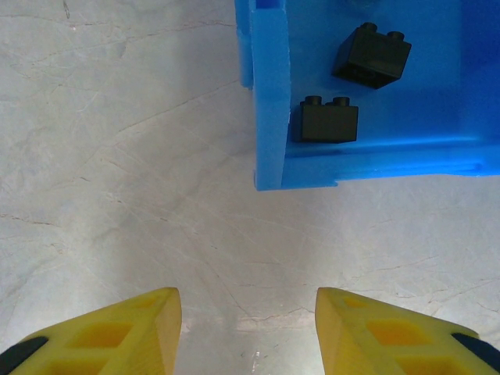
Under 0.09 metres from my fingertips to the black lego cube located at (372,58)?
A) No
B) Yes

A) No

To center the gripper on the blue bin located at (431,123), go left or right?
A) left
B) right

B) right

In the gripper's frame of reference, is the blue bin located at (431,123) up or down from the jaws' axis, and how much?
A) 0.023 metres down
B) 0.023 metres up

B) 0.023 metres up

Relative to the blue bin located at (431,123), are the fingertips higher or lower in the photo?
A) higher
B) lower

B) lower

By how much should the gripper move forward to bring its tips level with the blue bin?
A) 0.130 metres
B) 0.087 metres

A) 0.130 metres

